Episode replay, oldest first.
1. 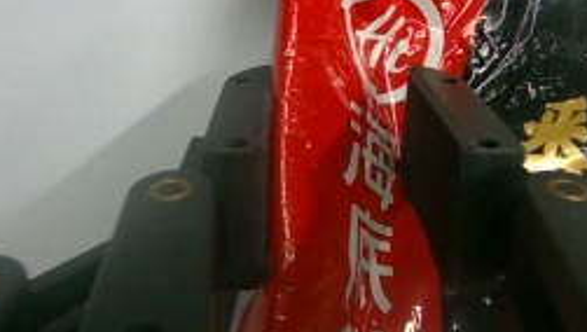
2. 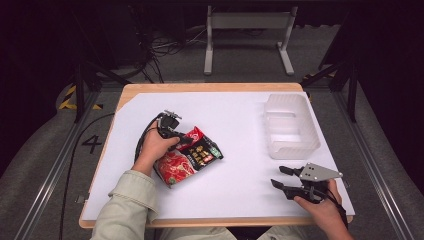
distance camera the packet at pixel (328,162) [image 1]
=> Approximately 8.6 cm.
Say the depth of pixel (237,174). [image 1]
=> Approximately 7.4 cm.
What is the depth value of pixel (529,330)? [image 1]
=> Approximately 6.9 cm.
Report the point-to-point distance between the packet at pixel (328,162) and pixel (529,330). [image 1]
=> Approximately 3.9 cm.
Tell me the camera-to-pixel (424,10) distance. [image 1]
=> Approximately 9.4 cm.
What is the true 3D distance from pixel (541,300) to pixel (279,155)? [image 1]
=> Approximately 4.3 cm.
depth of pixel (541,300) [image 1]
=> Approximately 6.6 cm.
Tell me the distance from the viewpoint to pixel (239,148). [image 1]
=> Approximately 7.4 cm.
